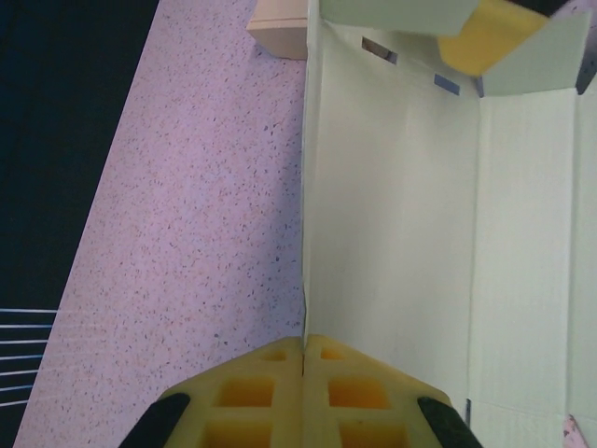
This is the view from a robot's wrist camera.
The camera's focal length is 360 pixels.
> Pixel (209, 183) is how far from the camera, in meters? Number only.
0.325
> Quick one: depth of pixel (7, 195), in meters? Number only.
0.380
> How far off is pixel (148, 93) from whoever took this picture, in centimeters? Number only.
42.3
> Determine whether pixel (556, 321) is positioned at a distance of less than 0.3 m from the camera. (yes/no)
Yes
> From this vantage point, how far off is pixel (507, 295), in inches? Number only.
6.4
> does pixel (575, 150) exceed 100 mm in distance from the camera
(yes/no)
Yes
